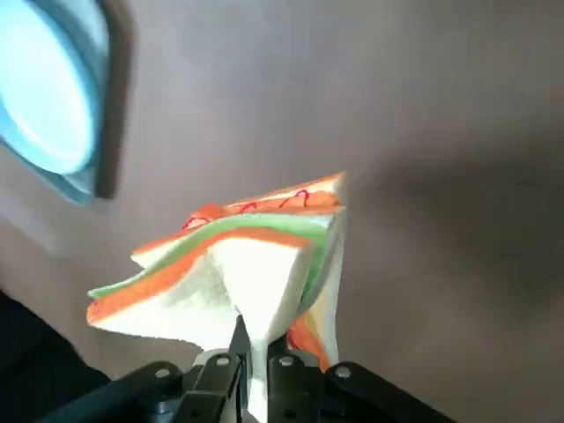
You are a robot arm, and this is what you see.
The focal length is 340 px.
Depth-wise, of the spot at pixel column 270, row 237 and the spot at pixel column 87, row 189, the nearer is the spot at pixel column 270, row 237.
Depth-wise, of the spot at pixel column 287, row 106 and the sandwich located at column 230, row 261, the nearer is the sandwich located at column 230, row 261.
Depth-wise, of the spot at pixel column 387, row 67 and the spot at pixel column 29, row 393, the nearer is the spot at pixel column 387, row 67.
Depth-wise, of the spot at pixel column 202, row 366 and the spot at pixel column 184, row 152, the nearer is the spot at pixel column 202, row 366.
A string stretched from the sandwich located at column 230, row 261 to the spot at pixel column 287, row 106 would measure 16.5 cm.
